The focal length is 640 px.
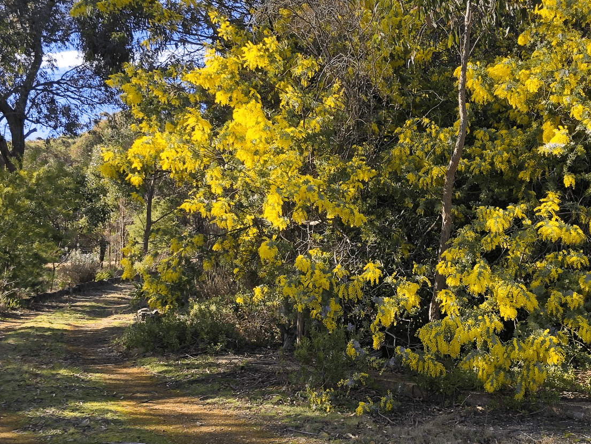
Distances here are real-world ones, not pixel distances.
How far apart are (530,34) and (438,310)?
3416 mm

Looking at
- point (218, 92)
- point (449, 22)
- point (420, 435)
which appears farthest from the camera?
point (218, 92)

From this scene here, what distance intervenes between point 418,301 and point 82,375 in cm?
442

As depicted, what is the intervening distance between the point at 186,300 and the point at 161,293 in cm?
102

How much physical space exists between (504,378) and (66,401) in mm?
4607

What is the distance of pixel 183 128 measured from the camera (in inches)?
344

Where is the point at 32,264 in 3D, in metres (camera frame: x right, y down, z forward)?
(-5.87, 0.97, 15.06)

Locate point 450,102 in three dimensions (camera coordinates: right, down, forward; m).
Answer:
(2.07, -1.58, 8.48)

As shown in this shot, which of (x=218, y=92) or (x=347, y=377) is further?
(x=218, y=92)

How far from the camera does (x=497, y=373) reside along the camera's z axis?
607 centimetres

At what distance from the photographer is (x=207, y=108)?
32.6 ft

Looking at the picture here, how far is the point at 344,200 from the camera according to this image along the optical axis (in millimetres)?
7141

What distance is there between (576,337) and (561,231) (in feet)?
6.15

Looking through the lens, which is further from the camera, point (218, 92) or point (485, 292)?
point (218, 92)

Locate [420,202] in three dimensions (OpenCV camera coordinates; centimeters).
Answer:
(155, -23, 785)

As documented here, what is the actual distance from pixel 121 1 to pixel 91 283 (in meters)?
14.2

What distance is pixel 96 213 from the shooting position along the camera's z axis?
984 inches

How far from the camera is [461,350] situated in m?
7.14

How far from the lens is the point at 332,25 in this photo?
7.99m

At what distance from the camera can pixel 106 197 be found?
24478mm

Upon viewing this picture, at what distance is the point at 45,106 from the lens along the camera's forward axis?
2008 centimetres

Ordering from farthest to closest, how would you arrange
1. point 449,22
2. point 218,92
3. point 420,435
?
point 218,92, point 449,22, point 420,435

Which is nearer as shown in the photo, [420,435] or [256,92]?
[420,435]
